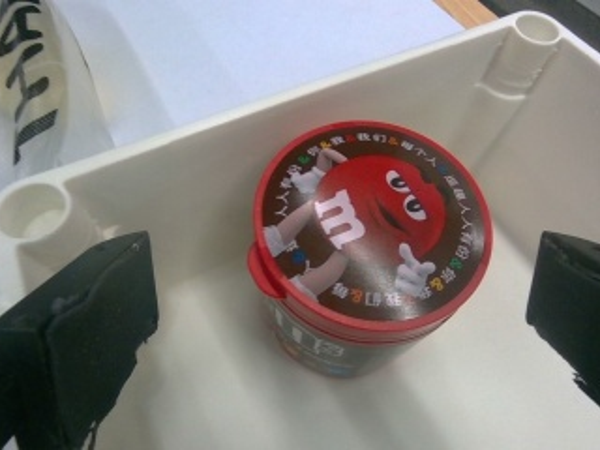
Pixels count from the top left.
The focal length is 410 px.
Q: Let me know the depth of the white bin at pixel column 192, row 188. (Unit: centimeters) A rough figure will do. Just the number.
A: 13
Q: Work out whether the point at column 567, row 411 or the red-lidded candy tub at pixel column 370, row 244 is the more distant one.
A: point at column 567, row 411
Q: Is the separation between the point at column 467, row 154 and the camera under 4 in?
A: no
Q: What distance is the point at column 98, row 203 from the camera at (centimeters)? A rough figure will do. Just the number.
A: 11
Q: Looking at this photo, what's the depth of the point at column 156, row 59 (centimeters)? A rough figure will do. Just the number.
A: 24
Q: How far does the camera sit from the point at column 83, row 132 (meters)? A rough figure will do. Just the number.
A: 0.15
